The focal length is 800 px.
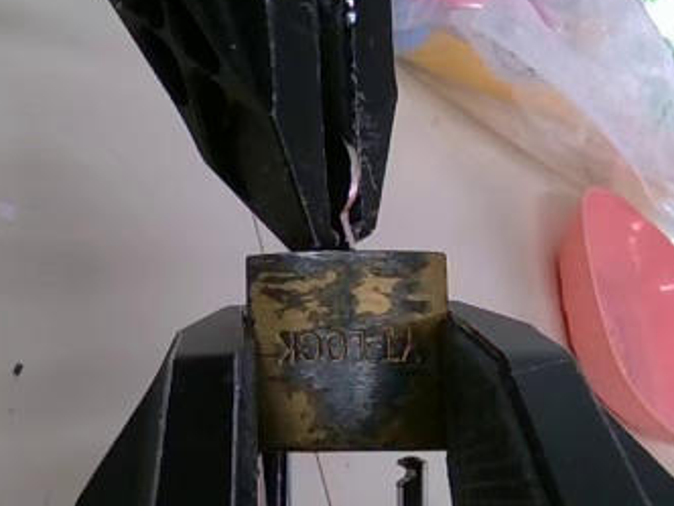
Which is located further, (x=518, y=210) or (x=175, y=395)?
(x=518, y=210)

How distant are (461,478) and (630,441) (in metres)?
0.021

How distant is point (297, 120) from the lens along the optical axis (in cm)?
9.9

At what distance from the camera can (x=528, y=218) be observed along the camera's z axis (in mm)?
496

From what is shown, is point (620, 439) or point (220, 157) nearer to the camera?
point (620, 439)

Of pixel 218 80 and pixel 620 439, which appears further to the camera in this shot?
pixel 218 80

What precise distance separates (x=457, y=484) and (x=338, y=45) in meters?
0.053

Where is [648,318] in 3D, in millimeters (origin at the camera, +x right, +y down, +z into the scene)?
(195, 42, 541)

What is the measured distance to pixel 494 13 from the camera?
490 millimetres

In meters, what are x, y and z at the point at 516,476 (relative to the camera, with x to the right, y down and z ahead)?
(0.015, 0.019, 0.069)

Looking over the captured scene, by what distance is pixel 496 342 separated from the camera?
8.4 cm

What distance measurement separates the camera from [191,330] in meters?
0.092

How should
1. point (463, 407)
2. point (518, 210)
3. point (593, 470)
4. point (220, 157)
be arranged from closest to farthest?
point (593, 470)
point (463, 407)
point (220, 157)
point (518, 210)

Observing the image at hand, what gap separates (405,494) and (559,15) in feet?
1.603

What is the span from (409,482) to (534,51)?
438 mm

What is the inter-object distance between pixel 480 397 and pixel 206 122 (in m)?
0.052

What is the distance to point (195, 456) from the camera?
0.216 ft

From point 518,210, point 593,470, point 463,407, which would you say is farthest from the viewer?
point 518,210

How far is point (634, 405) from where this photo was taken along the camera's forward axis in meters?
0.455

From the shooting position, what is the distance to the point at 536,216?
504 millimetres

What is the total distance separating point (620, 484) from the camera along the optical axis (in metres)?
0.066

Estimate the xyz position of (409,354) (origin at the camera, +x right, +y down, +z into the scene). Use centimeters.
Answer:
(0.8, 1.2, 9.6)
